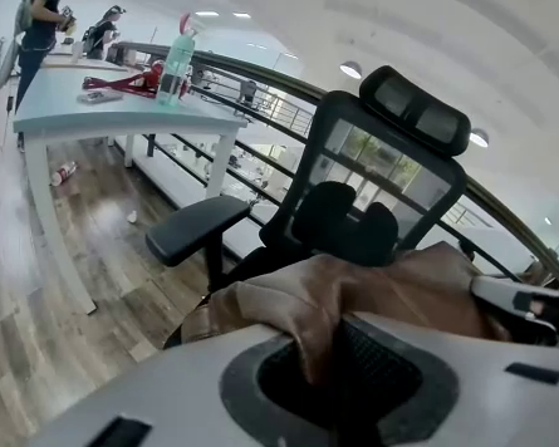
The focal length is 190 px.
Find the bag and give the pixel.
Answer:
(403, 284)

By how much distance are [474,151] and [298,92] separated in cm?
436.3

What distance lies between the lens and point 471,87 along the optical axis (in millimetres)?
1891

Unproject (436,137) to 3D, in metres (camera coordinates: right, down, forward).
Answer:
(0.437, -0.253, 0.390)

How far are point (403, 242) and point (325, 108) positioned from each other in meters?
0.47

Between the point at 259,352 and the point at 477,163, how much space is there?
5.04 m

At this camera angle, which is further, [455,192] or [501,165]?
[501,165]

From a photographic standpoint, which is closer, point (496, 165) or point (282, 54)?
point (496, 165)

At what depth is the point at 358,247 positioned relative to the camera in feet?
1.77

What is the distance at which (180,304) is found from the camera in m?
0.84

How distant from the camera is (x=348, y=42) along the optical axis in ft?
9.94

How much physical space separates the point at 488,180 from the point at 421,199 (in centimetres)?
466.6

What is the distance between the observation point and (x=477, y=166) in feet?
8.43

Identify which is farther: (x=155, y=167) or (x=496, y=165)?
(x=496, y=165)

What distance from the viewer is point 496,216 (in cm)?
46.2

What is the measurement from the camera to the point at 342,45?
3.25 metres

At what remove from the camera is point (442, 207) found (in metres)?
0.43

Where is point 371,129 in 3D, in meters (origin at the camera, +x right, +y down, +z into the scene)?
(0.251, -0.272, 0.460)
